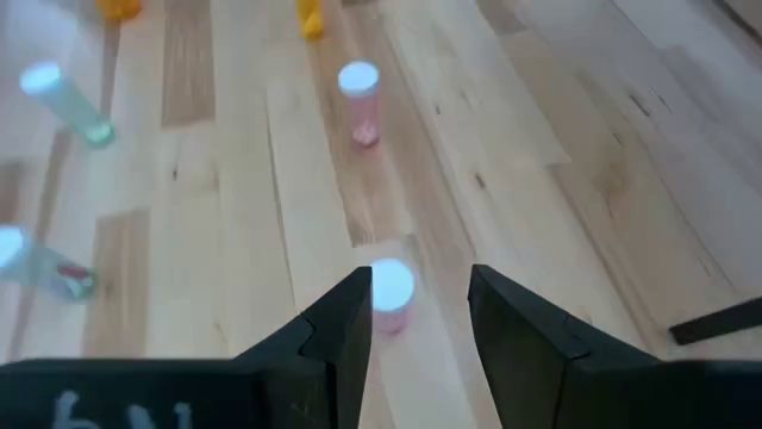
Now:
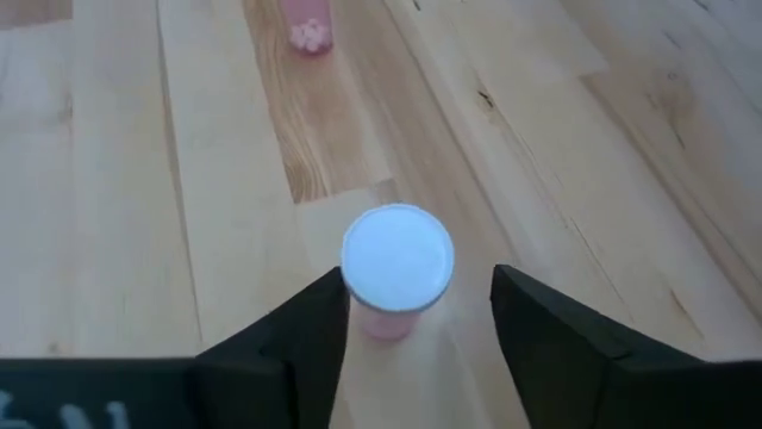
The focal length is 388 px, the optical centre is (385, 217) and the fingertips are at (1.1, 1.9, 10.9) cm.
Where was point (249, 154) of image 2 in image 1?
[325, 213]
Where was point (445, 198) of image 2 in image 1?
[447, 249]
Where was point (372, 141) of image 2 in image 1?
[402, 207]
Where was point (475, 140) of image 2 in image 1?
[469, 209]
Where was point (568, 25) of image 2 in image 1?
[543, 126]
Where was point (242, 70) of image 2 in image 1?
[321, 156]
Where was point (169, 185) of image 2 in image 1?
[277, 232]
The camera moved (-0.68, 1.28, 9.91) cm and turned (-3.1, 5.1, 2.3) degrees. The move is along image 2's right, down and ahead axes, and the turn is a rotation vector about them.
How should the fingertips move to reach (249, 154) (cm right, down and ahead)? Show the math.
Same point in image 1: (325, 213)
Lens distortion: small
Without the rotation = (325, 213) rotated by (3.1, -5.1, -2.3) degrees = (288, 195)
Disparity in y = 195 - 154 = 41 px
Pixels from centre = 195 - 217 = -22 px
Depth = (focal length * move down - pixels from centre * move ahead) / disparity = (388 * 1.28 - (-22) * 9.91) / 41 = (496.64 - (-218.02)) / 41 = 714.66 / 41 = 17.4 cm
Right of the camera = (x - centre x) * depth / focal length = (249 - 385) * 17.4 / 388 = -6.1 cm
Down from the camera = (y - centre y) * depth / focal length = (154 - 217) * 17.4 / 388 = -2.8 cm
Offset = (right, down, depth) - fingertips = (-6.1, -2.8, 17.4) - (1.1, 1.9, 10.9) = (-7.2, -4.7, 6.5) cm
Between the fingers? no
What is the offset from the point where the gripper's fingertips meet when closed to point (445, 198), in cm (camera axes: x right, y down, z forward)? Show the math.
Same point in image 1: (447, 249)
Lens distortion: small
Without the rotation = (447, 249) rotated by (3.1, -5.1, -2.3) degrees = (413, 226)
Disparity in x = 413 - 445 = -32 px
Pixels from centre = 413 - 385 = 28 px
Depth = (focal length * move right - pixels from centre * move ahead) / disparity = (388 * (-0.68) - 28 * 9.91) / (-32) = (-263.84 - 277.48) / (-32) = -541.32 / (-32) = 16.9 cm
Right of the camera = (x - centre x) * depth / focal length = (445 - 385) * 16.9 / 388 = 2.6 cm
Down from the camera = (y - centre y) * depth / focal length = (198 - 217) * 16.9 / 388 = -0.8 cm
Offset = (right, down, depth) - fingertips = (2.6, -0.8, 16.9) - (1.1, 1.9, 10.9) = (1.5, -2.7, 6.0) cm
Between the fingers? no
